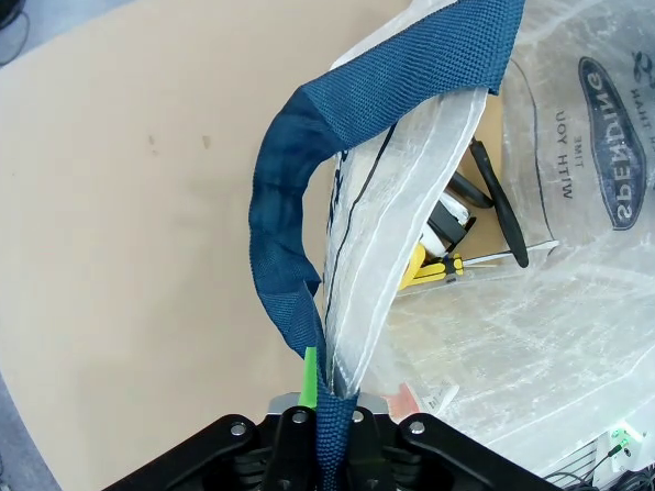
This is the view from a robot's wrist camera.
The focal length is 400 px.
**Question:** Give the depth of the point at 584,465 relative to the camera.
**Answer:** 63.2cm

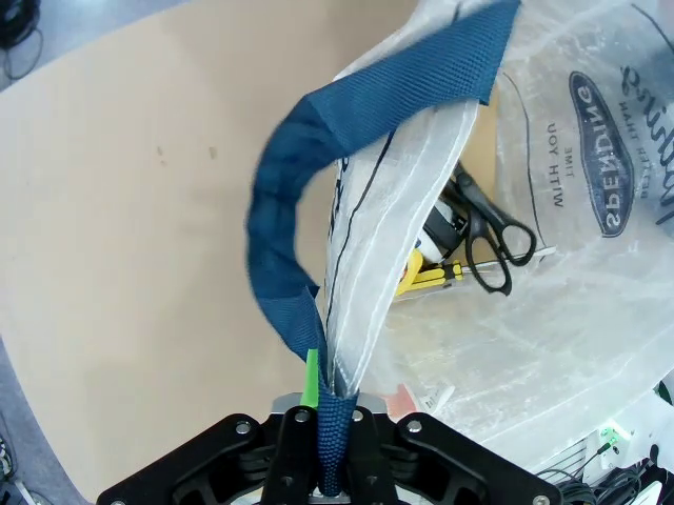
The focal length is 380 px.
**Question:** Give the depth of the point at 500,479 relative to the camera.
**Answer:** 7.8cm

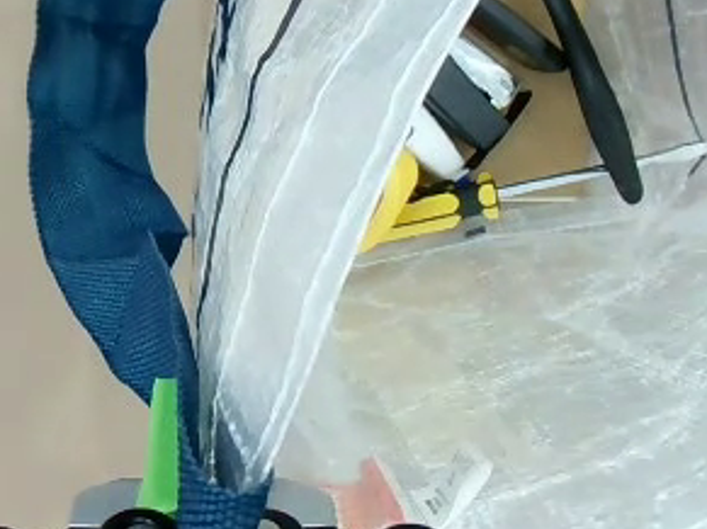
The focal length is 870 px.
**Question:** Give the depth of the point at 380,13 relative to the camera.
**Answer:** 11.0cm

